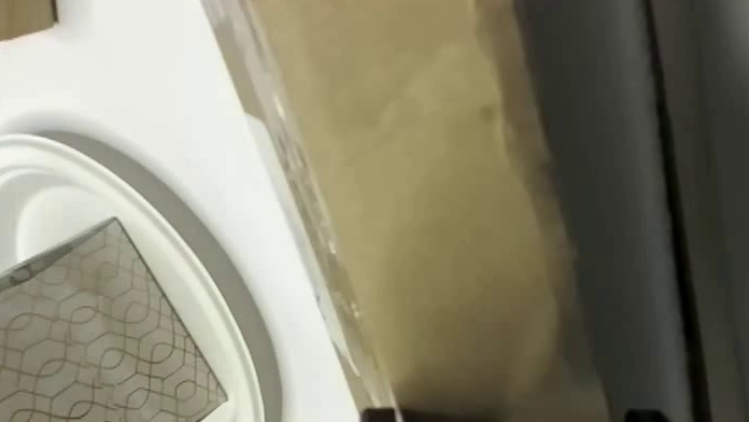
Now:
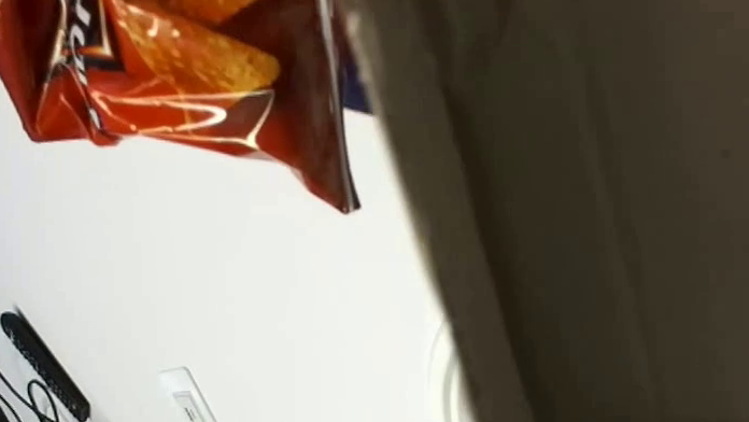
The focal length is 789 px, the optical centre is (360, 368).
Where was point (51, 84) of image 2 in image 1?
out of view
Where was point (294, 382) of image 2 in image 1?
out of view
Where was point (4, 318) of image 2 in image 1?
out of view
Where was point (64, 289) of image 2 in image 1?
out of view
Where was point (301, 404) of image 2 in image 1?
out of view
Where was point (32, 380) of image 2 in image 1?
out of view
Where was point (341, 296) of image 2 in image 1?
out of view
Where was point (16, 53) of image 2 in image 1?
out of view
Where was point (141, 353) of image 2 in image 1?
out of view
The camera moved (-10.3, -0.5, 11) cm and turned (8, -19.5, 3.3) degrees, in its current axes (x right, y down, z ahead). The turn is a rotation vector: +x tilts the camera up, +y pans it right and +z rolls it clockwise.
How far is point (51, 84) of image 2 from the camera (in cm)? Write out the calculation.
Same point in image 1: out of view, so can't triangulate
Depth by eye ≈ 29.2 cm
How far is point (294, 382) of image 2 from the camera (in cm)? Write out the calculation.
Same point in image 1: out of view, so can't triangulate
Depth by eye ≈ 56.6 cm
